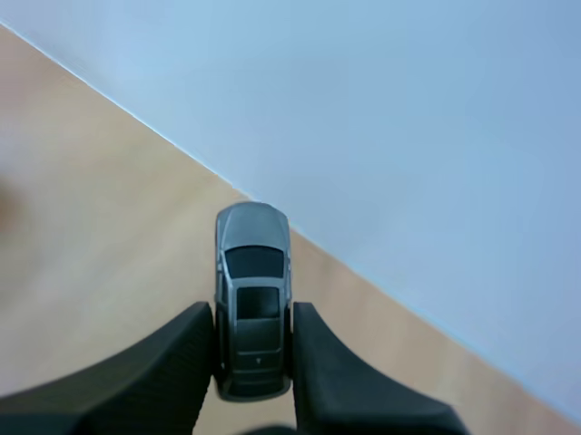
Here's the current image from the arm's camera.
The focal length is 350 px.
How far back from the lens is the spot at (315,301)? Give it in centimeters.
30.6 centimeters or so.
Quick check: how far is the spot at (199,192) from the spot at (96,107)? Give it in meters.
0.144 meters or so.
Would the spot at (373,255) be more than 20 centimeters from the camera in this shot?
yes
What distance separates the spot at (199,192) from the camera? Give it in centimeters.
Looks like 33.4 centimeters.
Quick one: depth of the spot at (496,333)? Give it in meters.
The camera is 0.271 meters from the spot at (496,333).
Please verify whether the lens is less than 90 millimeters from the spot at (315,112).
no
